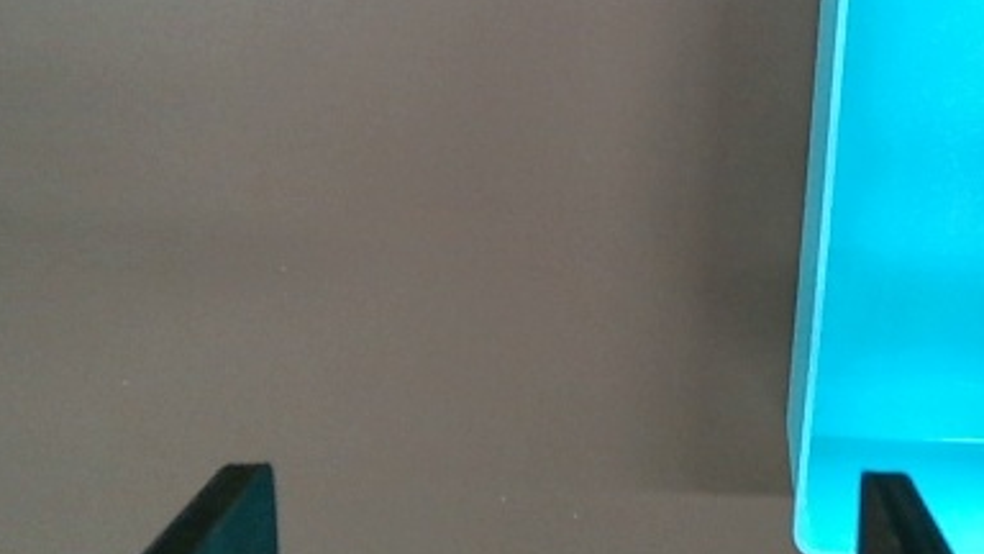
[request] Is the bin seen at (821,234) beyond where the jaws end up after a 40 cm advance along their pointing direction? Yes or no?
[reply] no
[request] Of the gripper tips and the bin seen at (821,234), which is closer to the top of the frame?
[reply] The bin seen at (821,234)
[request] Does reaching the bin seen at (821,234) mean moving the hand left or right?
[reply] Right!
